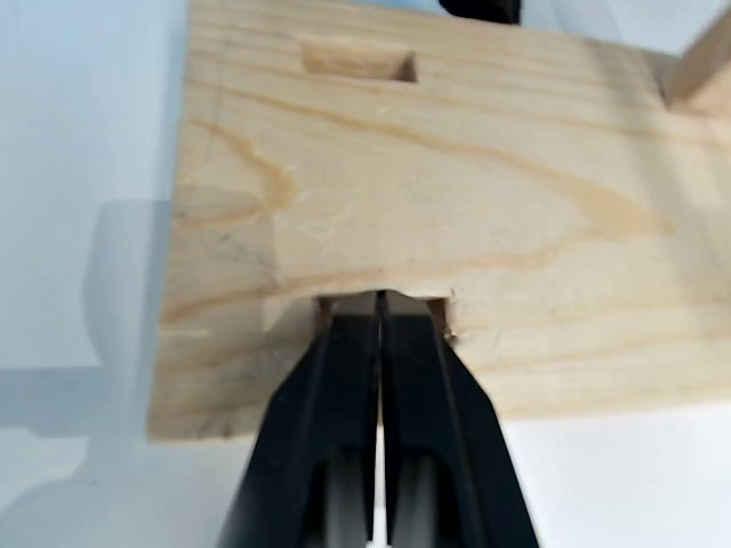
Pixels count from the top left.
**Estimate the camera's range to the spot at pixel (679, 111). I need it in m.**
0.147m

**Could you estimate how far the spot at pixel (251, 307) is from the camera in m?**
0.097m

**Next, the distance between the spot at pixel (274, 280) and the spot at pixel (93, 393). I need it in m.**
0.068m

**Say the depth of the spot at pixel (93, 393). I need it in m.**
0.107m

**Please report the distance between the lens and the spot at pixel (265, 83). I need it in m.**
0.118m

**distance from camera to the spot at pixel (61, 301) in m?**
0.113m

